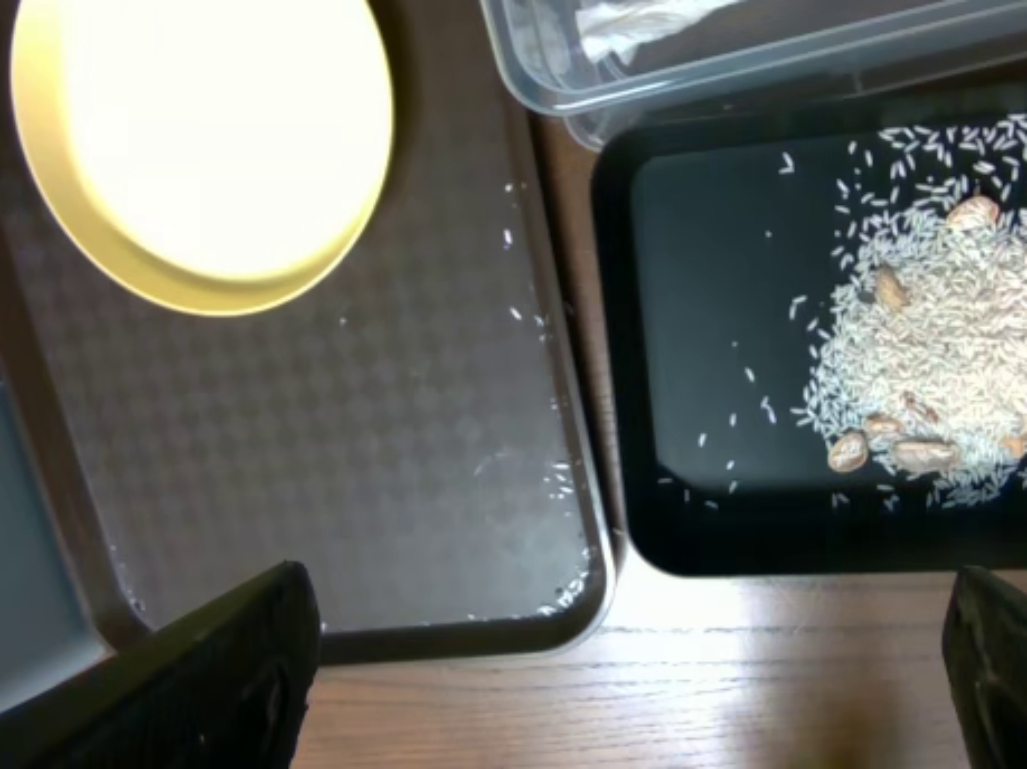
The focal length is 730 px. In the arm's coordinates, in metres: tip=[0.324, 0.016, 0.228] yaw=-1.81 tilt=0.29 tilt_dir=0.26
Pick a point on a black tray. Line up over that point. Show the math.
Black tray: pixel (701, 289)
Spot straight below the gripper: (699, 349)
Offset right in the picture ≈ 0.000 m
Offset up in the picture ≈ 0.027 m
Picture right, in the arm's axes = (cos(yaw), sin(yaw)) = (cos(-1.81), sin(-1.81)) = (-0.237, -0.972)
Picture up, in the arm's axes = (-sin(yaw), cos(yaw)) = (0.972, -0.237)
Move = offset right × picture right + offset up × picture up = 0.000 × (-0.237, -0.972) + 0.027 × (0.972, -0.237) = (0.026, -0.006) m
New position = tip + move = (0.324, 0.016) + (0.026, -0.006) = (0.350, 0.010) m
Length of the move = √(0.026² + (-0.006)²) = 0.027 m
Already lined up (within 0.02 m)? 0.027 ≥ 0.02, so no
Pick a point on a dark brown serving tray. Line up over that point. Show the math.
Dark brown serving tray: pixel (343, 432)
Spot straight below the gripper: (699, 349)
Offset right in the picture ≈ -0.176 m
Offset up in the picture ≈ -0.047 m
Picture right, in the arm's axes = (cos(yaw), sin(yaw)) = (cos(-1.81), sin(-1.81)) = (-0.237, -0.972)
Picture up, in the arm's axes = (-sin(yaw), cos(yaw)) = (0.972, -0.237)
Move = offset right × picture right + offset up × picture up = -0.176 × (-0.237, -0.972) + (-0.047) × (0.972, -0.237) = (-0.004, 0.182) m
New position = tip + move = (0.324, 0.016) + (-0.004, 0.182) = (0.320, 0.198) m
Length of the move = √((-0.004)² + 0.182²) = 0.182 m
Already lined up (within 0.02 m)? 0.182 ≥ 0.02, so no
